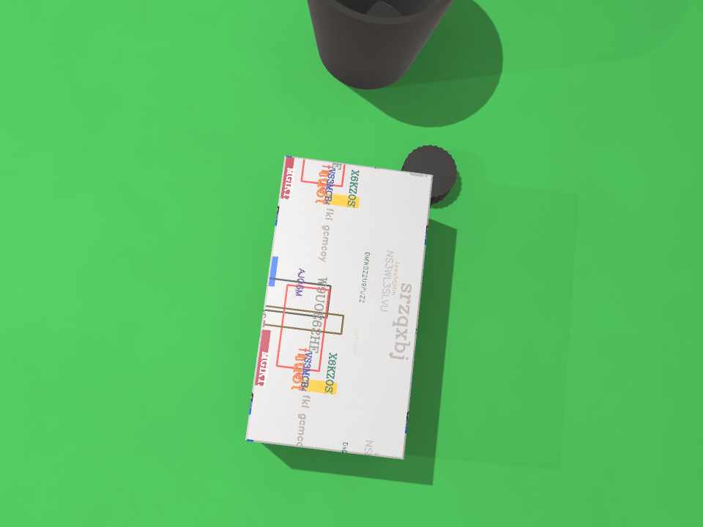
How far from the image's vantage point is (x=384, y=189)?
371mm

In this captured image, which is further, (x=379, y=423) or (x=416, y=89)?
(x=416, y=89)

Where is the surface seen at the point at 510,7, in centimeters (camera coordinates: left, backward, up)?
(-8.9, -46.6, 14.3)

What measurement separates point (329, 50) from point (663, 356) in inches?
9.16

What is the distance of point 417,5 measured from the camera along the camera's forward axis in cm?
43.7

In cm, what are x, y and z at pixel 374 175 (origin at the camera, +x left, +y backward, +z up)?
(-1.0, -37.2, 3.9)

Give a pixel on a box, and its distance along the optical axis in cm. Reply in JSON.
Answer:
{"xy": [341, 309], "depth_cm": 36.0}

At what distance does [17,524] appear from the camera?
40.1cm

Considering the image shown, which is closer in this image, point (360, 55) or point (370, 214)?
point (370, 214)

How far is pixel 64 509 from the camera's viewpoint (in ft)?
1.325

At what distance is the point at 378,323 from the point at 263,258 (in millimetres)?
96

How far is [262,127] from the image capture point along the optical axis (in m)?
0.445

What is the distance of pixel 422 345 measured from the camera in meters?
0.429

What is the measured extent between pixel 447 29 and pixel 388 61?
0.074m

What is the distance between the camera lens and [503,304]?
1.429 feet

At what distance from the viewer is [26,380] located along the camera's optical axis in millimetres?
414

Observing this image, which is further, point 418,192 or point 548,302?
point 548,302

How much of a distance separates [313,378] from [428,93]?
18.2cm
